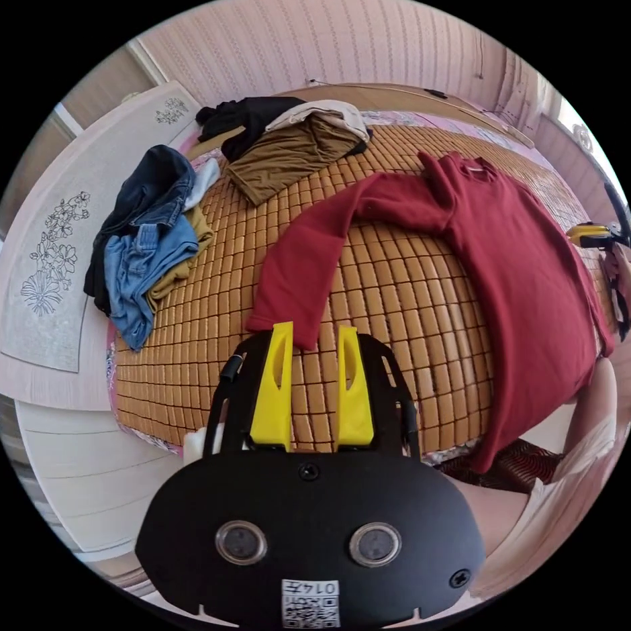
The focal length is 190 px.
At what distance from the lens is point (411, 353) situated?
0.227 m

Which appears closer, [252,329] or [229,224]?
[252,329]

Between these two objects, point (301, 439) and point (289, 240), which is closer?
point (301, 439)

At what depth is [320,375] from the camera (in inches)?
9.47

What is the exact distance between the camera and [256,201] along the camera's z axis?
13.35 inches

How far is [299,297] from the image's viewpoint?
0.272 metres

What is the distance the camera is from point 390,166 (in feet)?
1.077

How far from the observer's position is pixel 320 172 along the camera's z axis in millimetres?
353

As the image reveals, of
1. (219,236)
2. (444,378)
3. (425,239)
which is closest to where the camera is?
(444,378)

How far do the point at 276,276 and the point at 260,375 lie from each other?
0.226m

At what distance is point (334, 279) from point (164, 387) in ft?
1.251

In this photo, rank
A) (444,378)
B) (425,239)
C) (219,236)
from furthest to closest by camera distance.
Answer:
(219,236) → (425,239) → (444,378)

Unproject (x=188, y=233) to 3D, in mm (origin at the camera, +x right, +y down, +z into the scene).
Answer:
(-252, -166, 306)

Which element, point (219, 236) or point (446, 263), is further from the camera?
point (219, 236)

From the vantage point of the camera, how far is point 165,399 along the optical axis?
28.2 cm

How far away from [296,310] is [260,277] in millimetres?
87

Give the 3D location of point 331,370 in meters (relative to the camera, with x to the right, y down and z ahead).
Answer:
(0.022, 0.072, 0.239)

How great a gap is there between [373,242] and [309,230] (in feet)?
0.345

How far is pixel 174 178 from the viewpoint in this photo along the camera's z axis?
0.853 ft

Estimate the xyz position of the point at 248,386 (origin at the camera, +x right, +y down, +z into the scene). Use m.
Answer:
(-0.029, 0.031, 0.076)

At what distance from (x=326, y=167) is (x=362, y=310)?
347 mm

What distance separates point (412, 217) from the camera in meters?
0.266

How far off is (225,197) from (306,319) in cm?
40.1
